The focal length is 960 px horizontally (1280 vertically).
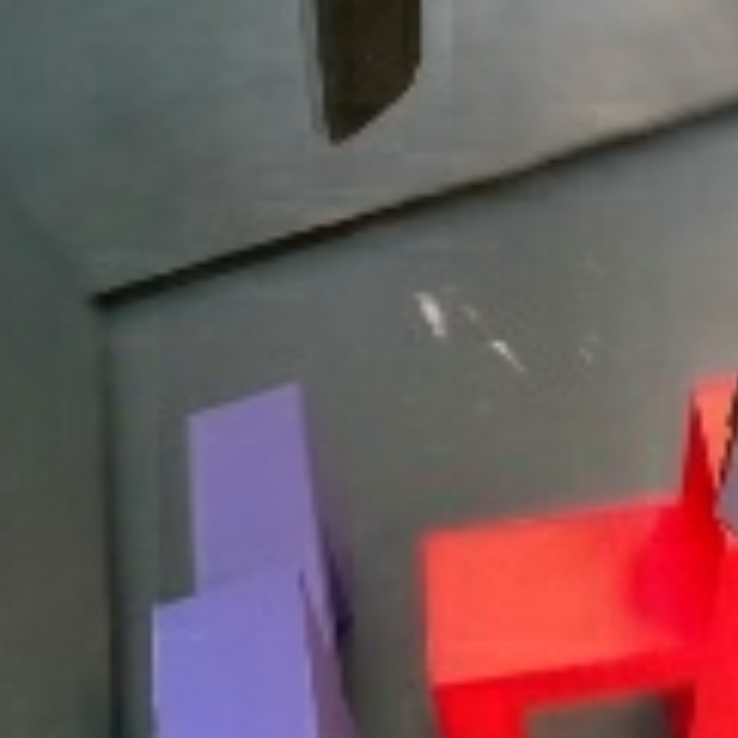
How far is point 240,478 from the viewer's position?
25.0 centimetres

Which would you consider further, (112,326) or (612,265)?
(112,326)

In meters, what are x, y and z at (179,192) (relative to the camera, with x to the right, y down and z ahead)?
(-0.070, -0.050, 0.375)

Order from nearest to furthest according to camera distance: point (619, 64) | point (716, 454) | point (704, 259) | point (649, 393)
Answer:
point (716, 454), point (649, 393), point (704, 259), point (619, 64)

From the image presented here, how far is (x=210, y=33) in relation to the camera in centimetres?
36.9

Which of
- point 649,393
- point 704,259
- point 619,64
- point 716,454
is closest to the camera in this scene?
point 716,454

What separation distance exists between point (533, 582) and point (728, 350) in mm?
141

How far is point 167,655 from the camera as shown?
0.191m

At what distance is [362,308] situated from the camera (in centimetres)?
36.1

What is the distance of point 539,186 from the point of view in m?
0.375

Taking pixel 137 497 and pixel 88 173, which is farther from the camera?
pixel 88 173

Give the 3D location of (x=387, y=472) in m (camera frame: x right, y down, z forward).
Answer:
(0.007, 0.027, 0.325)

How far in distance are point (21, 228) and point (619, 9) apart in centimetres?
23.2

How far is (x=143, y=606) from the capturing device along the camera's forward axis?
0.317 meters

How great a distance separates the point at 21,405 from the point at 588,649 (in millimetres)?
203

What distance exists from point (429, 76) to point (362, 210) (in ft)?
0.151

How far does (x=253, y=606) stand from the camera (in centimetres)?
19.3

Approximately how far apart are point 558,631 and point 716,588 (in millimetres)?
38

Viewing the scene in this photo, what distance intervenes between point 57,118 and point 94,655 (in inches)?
6.22

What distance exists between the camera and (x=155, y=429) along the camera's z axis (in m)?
0.351

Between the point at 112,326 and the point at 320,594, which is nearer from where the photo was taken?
the point at 320,594

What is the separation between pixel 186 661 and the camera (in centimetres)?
19.0

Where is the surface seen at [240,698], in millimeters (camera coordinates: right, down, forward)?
(-24, 47, 184)
